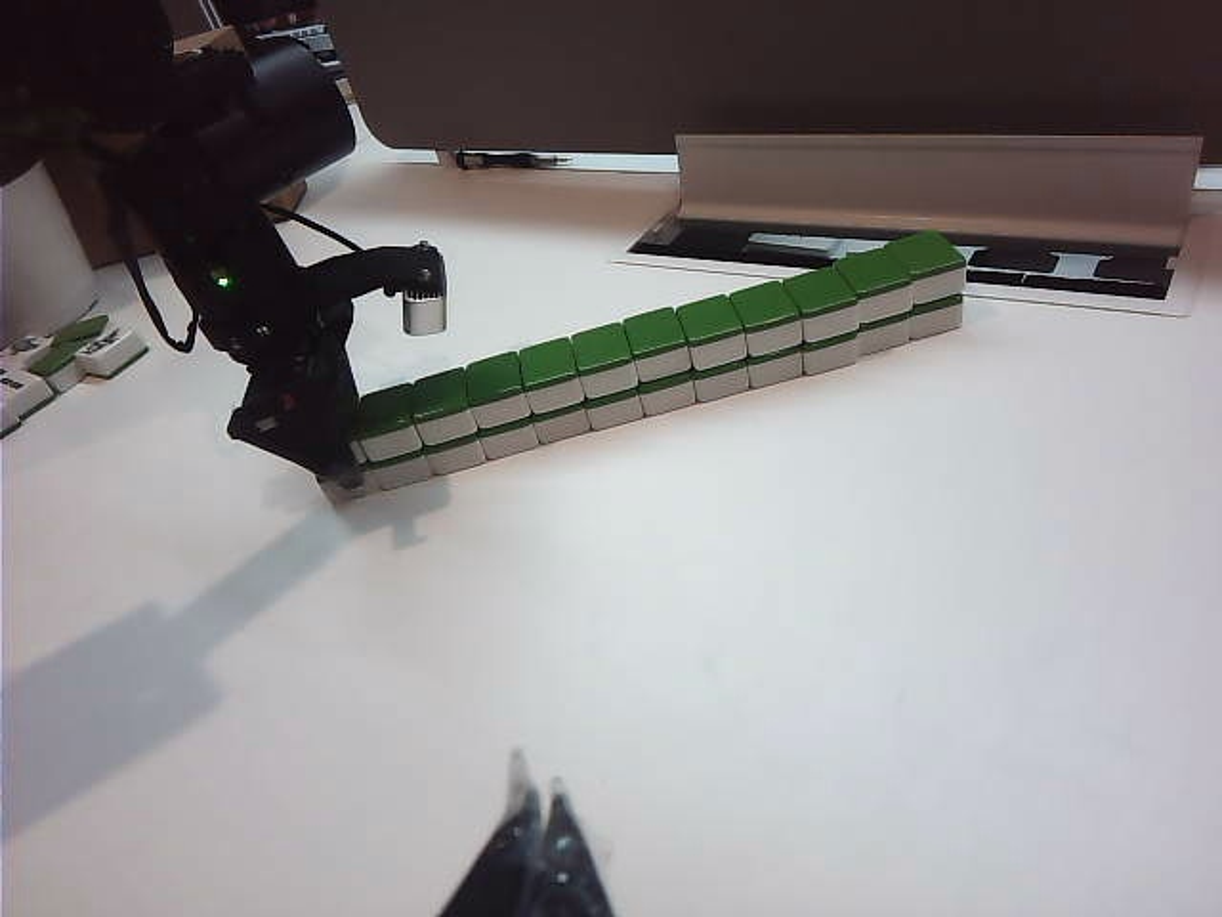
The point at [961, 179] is 29 millimeters above the table.
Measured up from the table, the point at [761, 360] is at 18 millimeters.
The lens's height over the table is 310 millimeters.
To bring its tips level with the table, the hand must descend 224 millimeters.
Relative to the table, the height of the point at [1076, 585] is 0 millimeters.
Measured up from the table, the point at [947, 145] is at 52 millimeters.
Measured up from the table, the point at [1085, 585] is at 0 millimeters.
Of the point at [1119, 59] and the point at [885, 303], the point at [885, 303] is lower.
